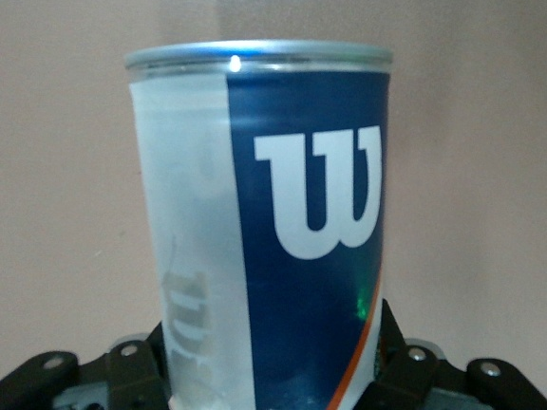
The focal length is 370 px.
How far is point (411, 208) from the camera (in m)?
0.199
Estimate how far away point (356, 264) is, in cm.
10.0
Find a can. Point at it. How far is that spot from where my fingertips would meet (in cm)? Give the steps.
Where the fingertips would meet: pixel (283, 325), depth ≈ 16.4 cm
Can: pixel (262, 132), depth ≈ 8.2 cm
Ahead = object depth − fingertip depth = 8.2 − 16.4 = -8.2 cm
Right of the fingertips ≈ 0.0 cm
Down from the fingertips ≈ -7.4 cm
Total distance = √(ahead² + right² + down²) = √((-8.2)² + 0.0² + (-7.4)²) = 11.0 cm
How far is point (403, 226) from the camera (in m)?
0.201
